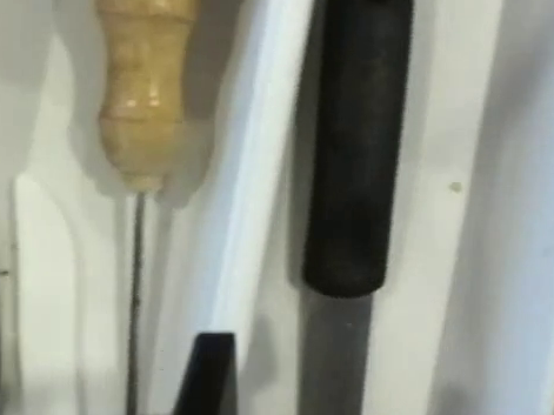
Q: What's the depth to the black-handled utensil at [353, 196]?
1: 48.1 cm 2: 87.3 cm 3: 158.4 cm 4: 26.5 cm
A: 4
Q: Depth estimate for point [78, 216], please.
1: 17.7 cm 2: 11.1 cm 3: 28.3 cm
A: 3
Q: the depth at point [126, 22]?
1: 26.8 cm 2: 13.3 cm
A: 1
Q: Is point [376, 308] in excess of 10 cm from the lens?
1: No 2: Yes
A: 2
